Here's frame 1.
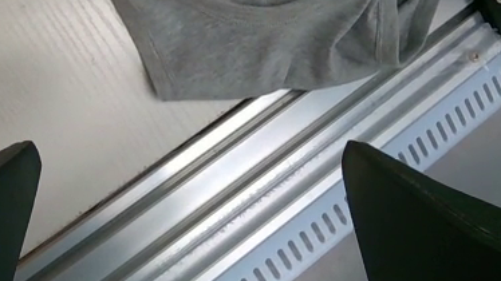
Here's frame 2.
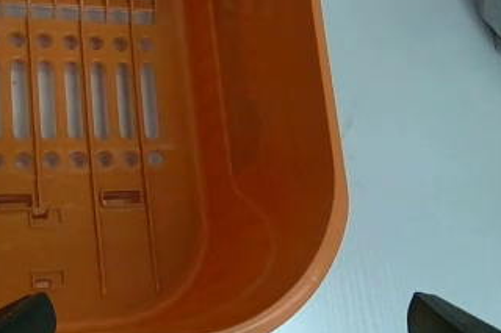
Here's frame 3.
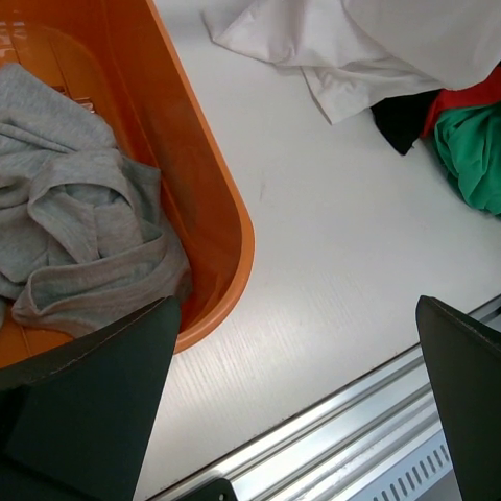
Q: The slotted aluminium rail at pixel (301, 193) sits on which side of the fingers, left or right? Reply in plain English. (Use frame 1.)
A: I'd say right.
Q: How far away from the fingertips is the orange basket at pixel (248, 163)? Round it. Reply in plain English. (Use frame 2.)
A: That's about 19 centimeters.
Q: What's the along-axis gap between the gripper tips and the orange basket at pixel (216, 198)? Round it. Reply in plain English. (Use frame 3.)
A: 13 centimeters along the approach axis.
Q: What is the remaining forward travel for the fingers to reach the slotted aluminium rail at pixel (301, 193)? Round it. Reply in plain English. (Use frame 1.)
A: Approx. 10 centimeters.
